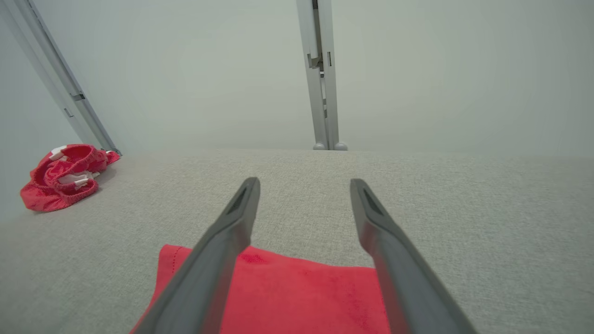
The spot at pixel (97, 273) sits 10.0 inches from the camera.
In this photo, of the spot at pixel (118, 74) and the spot at pixel (343, 263), the more distant one is the spot at pixel (118, 74).
The spot at pixel (402, 25) has a depth from the camera of 20.4 inches.
The estimated distance from the spot at pixel (492, 288) to the spot at pixel (490, 199) is 4.7 inches.
In this image, the spot at pixel (490, 199) is behind the spot at pixel (492, 288) by roughly 3.2 inches.
